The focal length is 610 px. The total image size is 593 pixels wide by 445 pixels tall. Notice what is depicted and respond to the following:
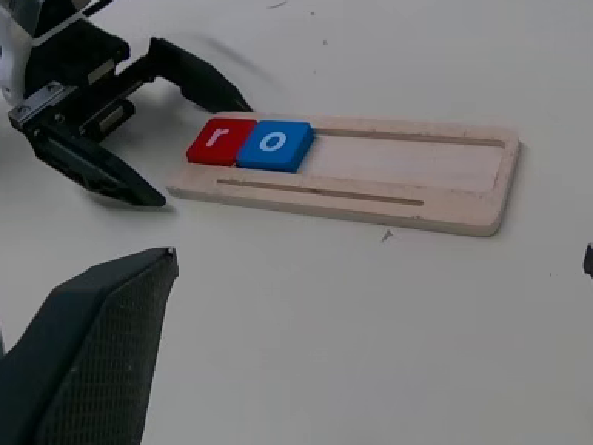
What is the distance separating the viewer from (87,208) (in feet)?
1.088

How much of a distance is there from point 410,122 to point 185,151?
12.8cm

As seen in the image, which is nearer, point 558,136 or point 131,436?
point 131,436

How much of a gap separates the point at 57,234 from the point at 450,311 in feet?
0.690

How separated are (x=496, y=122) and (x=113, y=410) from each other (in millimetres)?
247

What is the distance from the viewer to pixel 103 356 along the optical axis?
7.3 cm

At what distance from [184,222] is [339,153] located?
8.3 centimetres

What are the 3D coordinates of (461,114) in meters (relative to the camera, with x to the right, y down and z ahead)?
(0.080, -0.052, 0.291)

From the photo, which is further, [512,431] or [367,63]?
[367,63]

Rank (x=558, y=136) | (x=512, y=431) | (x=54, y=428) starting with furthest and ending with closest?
1. (x=558, y=136)
2. (x=512, y=431)
3. (x=54, y=428)

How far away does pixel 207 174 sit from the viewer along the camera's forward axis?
31.2cm

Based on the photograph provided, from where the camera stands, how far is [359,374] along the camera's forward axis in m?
0.216

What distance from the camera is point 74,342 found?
68mm

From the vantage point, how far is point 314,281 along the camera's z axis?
251 mm

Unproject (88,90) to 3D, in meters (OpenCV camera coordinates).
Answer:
(-0.115, -0.074, 0.340)

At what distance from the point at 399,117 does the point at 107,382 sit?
25.2cm

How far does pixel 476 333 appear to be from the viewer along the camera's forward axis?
21.1 centimetres

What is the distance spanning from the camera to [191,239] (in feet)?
0.953

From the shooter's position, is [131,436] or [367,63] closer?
[131,436]

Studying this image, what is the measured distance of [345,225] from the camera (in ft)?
0.870

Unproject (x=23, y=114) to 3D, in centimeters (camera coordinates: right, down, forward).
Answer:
(-14.2, -5.6, 32.0)

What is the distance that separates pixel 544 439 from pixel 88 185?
0.800 ft

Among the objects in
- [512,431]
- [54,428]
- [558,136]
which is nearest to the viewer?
[54,428]
